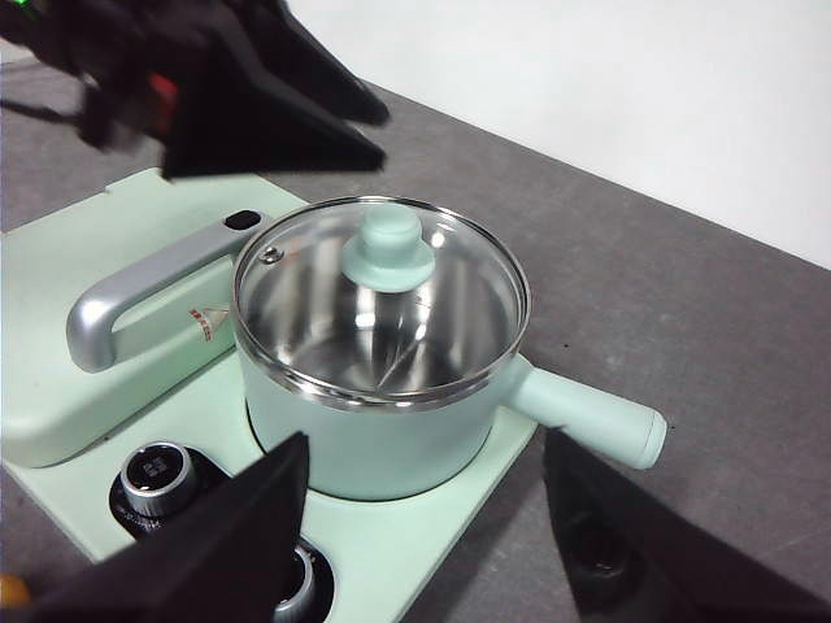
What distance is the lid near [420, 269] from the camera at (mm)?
297
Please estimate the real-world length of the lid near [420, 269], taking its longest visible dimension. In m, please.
0.15
